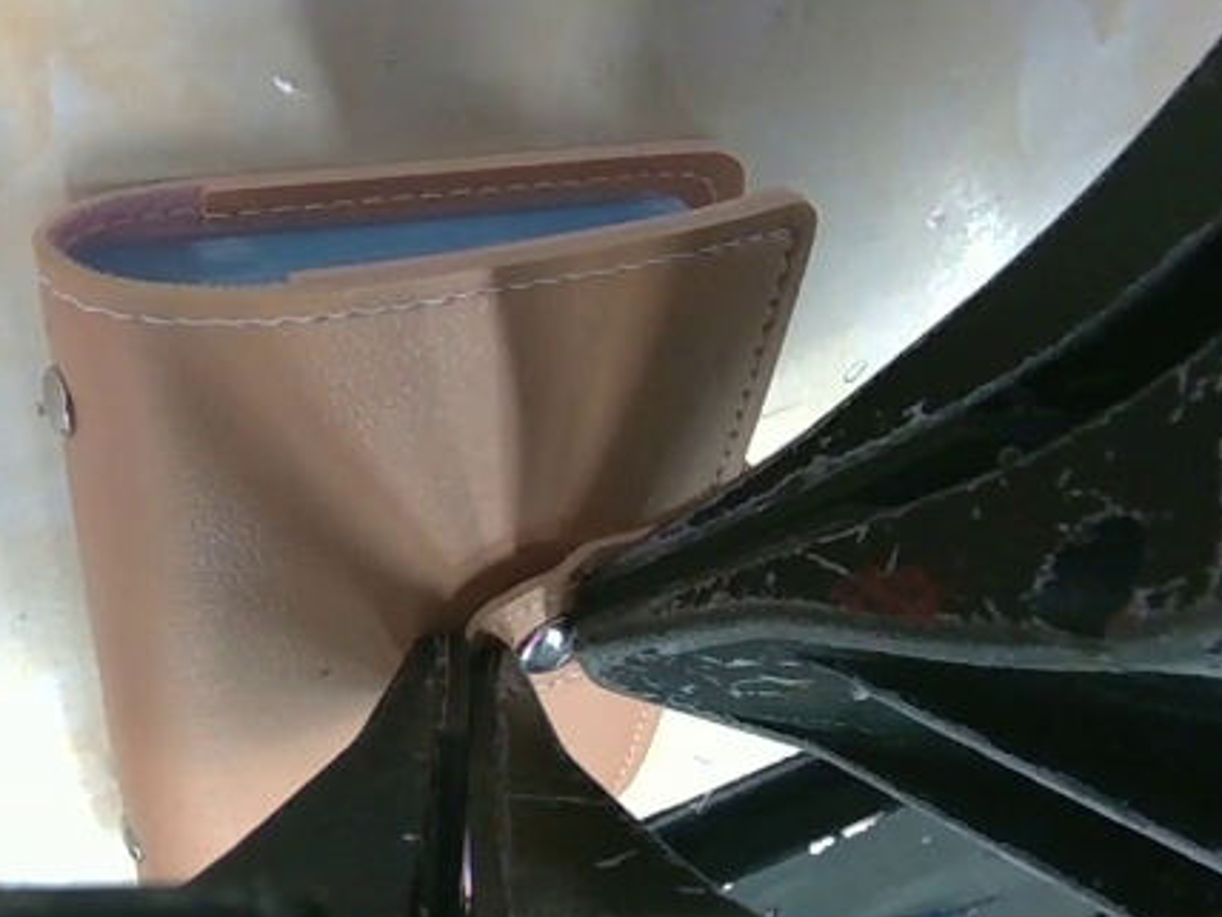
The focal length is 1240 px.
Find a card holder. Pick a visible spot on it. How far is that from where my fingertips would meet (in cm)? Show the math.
Where the fingertips would meet: at (463, 680), depth ≈ 14.9 cm
Card holder: at (412, 369), depth ≈ 11.6 cm
Forward = object depth - fingertip depth = 11.6 - 14.9 = -3.3 cm
Right of the fingertips ≈ -0.5 cm
Down from the fingertips ≈ -3.3 cm
Total distance = √(forward² + right² + down²) = √((-3.3)² + (-0.5)² + (-3.3)²) = 4.7 cm
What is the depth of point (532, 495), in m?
0.134
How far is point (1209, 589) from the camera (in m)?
0.063
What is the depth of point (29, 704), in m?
0.155
